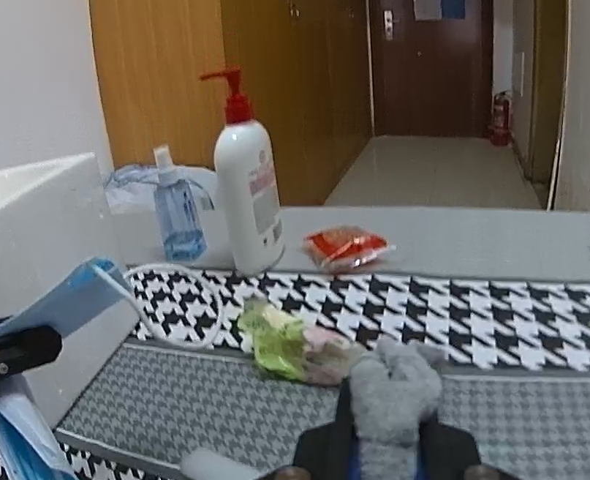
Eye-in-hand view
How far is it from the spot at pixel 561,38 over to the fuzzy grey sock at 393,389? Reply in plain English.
Measured in 3D, the distance from the spot at pixel 561,38 to the fuzzy grey sock at 393,389 is 276.8 cm.

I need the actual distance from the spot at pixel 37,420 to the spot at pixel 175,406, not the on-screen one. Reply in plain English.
distance from the spot at pixel 37,420 to the spot at pixel 175,406 is roughly 14.3 cm

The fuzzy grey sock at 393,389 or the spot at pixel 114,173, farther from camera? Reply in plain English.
Of the two, the fuzzy grey sock at 393,389 and the spot at pixel 114,173, the farther is the spot at pixel 114,173.

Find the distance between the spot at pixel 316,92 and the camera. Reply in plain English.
The distance from the camera to the spot at pixel 316,92 is 234.6 cm.

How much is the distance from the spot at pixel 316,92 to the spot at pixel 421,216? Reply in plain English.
The spot at pixel 421,216 lies at a distance from the spot at pixel 316,92 of about 198.3 cm.

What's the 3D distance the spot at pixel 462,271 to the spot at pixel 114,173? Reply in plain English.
From the spot at pixel 462,271 to the spot at pixel 114,173 it is 161.3 cm.

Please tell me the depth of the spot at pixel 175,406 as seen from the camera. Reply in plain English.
By my estimate, the spot at pixel 175,406 is 29.8 cm from the camera.

